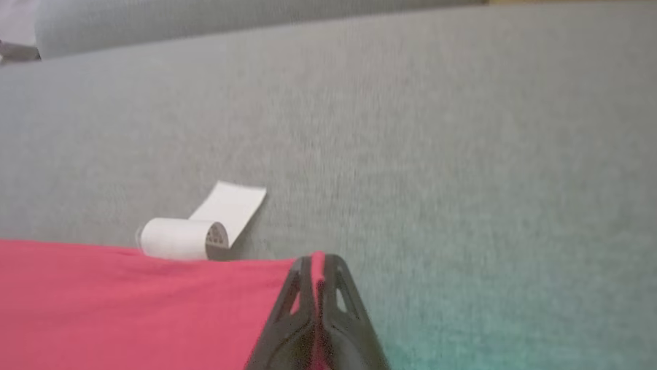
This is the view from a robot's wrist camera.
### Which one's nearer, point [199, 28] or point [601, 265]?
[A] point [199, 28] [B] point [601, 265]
[B]

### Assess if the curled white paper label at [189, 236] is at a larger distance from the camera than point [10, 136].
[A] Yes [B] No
[B]

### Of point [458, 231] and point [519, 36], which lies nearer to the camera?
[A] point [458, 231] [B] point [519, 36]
[A]

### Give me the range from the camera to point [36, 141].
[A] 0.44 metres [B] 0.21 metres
[B]

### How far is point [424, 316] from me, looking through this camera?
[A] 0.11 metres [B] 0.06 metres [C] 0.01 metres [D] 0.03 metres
[A]

